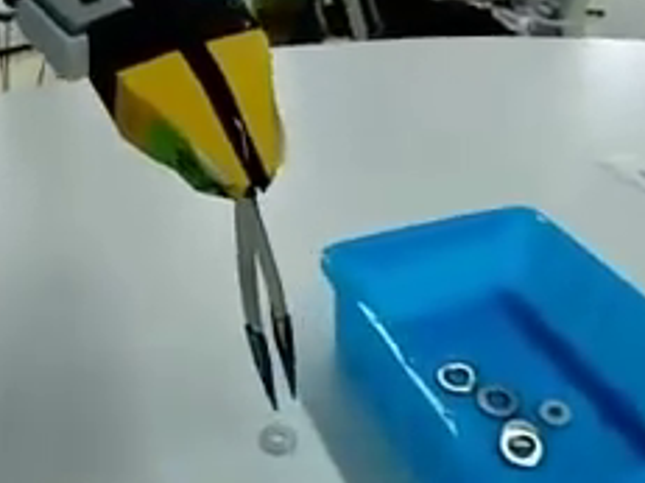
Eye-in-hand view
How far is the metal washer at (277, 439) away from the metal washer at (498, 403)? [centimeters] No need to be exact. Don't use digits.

ten centimetres

